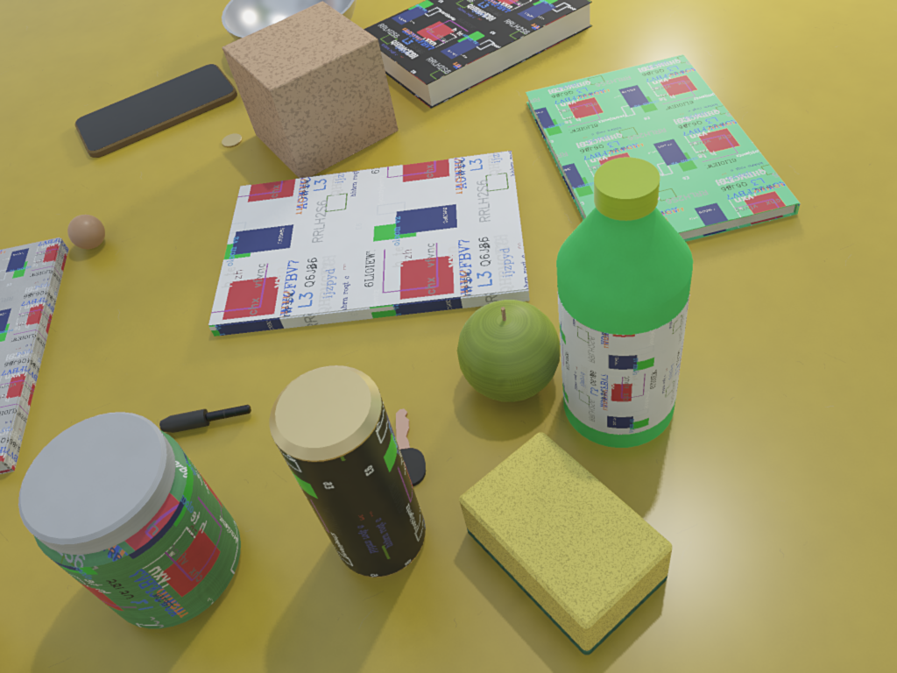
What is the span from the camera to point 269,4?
2.863ft

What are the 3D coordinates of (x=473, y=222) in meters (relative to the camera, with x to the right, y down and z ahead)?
(0.019, -0.088, 0.613)

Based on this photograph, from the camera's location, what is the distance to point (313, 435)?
1.161 ft

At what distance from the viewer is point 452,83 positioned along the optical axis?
0.739 metres

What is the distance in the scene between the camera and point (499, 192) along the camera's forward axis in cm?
63.2

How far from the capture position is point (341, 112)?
67.7 cm

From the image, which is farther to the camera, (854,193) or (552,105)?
(552,105)

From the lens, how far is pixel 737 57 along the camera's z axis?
72.4 centimetres

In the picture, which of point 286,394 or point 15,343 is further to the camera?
point 15,343

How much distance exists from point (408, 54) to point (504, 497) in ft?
1.611

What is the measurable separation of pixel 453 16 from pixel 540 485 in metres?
0.544

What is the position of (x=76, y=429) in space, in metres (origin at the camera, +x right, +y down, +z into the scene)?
(-0.192, 0.048, 0.410)

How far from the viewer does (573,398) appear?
47.0 cm

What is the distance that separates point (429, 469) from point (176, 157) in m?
0.435

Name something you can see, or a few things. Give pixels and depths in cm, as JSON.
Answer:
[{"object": "coin", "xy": [231, 140], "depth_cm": 74.9}, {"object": "ball", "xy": [86, 231], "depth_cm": 65.6}]

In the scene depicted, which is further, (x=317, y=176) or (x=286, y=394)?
(x=317, y=176)

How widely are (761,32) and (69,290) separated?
658 mm

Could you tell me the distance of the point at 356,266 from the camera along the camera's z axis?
0.599 meters
